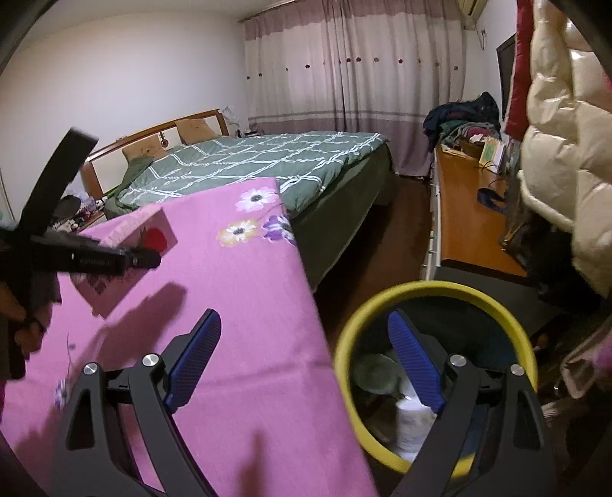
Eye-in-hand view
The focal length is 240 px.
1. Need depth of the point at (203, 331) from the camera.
Approximately 9.4cm
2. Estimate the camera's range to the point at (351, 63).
Approximately 210.5cm
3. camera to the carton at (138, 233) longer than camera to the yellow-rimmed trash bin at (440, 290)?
No
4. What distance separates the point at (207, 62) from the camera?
Approximately 215.4cm
